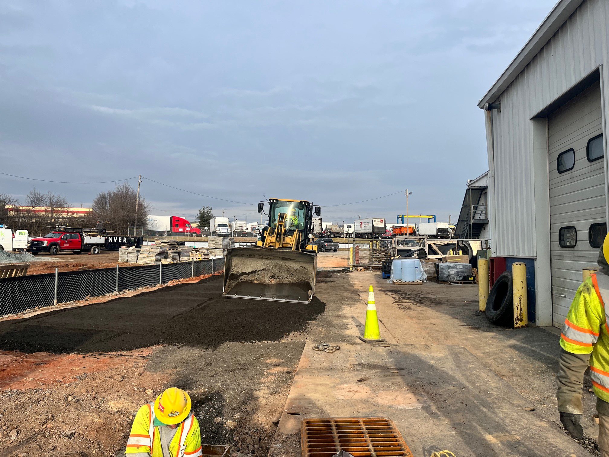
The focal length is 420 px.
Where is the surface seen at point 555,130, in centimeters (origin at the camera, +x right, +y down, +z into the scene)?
(501, -195, 830)

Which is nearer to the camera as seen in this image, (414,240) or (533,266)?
(533,266)

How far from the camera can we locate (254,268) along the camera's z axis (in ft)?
38.8

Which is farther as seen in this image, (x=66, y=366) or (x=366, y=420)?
(x=66, y=366)

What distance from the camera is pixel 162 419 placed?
269cm

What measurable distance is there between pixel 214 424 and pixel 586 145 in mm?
7456

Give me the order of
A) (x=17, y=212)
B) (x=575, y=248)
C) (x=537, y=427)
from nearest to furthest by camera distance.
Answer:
(x=537, y=427), (x=575, y=248), (x=17, y=212)

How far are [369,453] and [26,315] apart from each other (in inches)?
353

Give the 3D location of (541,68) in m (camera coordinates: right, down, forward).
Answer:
(4.65, -3.13, 8.17)

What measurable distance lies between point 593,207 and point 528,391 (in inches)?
150

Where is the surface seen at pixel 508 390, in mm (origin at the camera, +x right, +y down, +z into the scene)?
(2451, 1937, 5000)

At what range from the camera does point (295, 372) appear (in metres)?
5.82

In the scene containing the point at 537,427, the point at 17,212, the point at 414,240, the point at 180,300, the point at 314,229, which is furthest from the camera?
the point at 17,212

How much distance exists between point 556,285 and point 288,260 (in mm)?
6480

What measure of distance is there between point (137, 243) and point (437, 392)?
4246 cm

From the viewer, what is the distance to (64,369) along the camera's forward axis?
564cm

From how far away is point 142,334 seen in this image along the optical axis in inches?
308

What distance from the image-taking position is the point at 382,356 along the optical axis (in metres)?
6.49

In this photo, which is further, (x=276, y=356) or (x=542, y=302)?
(x=542, y=302)

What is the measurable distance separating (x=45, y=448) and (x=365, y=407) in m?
2.97

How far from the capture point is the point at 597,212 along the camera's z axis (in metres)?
6.99

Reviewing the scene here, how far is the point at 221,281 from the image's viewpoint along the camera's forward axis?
1741cm

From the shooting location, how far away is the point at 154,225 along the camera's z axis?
7050 centimetres
